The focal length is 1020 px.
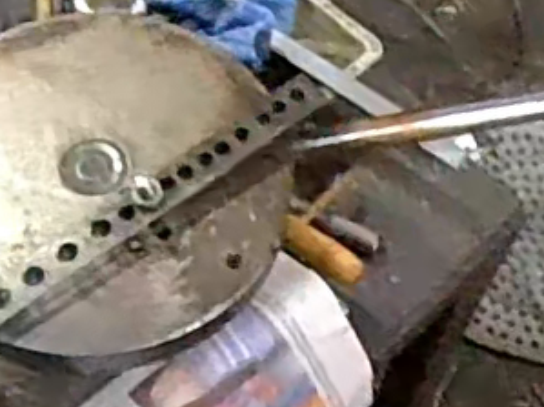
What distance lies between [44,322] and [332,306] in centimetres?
18.2

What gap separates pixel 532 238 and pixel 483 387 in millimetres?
231

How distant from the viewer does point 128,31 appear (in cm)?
53.1

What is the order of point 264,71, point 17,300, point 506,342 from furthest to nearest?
point 506,342 > point 264,71 > point 17,300

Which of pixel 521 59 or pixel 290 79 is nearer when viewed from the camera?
pixel 290 79

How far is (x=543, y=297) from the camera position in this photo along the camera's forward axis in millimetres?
1419

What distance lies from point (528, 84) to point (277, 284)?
1154 millimetres

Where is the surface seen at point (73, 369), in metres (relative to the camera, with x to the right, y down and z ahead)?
(-0.094, 0.079, 0.482)

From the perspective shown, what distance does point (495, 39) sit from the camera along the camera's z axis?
1.590 metres

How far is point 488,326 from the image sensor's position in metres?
1.394

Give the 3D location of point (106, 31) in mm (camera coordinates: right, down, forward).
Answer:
(-87, -90, 531)

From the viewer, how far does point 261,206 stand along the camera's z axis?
0.492 meters

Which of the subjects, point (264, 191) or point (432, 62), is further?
point (432, 62)

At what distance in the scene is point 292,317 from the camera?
21.94 inches

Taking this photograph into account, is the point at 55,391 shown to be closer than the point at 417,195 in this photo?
Yes

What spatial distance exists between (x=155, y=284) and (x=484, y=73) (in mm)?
1235

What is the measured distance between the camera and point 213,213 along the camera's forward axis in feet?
1.603

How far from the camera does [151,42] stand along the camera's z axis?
52.7 centimetres

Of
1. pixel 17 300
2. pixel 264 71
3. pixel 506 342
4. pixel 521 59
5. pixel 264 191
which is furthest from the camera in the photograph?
pixel 521 59

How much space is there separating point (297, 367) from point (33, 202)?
0.178 meters

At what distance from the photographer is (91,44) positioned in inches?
20.75

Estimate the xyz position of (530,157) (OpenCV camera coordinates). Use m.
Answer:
(0.376, -0.068, 1.499)

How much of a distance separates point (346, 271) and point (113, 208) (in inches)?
6.34
